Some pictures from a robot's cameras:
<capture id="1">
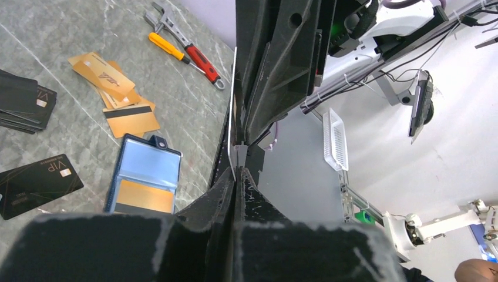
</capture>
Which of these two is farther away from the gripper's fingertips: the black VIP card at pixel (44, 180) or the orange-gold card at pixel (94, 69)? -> the orange-gold card
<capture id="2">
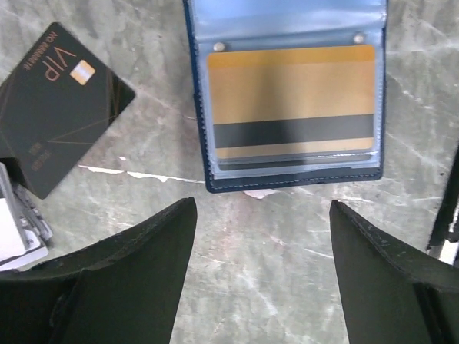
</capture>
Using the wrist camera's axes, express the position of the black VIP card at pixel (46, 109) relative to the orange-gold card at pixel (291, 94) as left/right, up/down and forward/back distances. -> 0.133 m to the left; 0.006 m down; 0.007 m forward
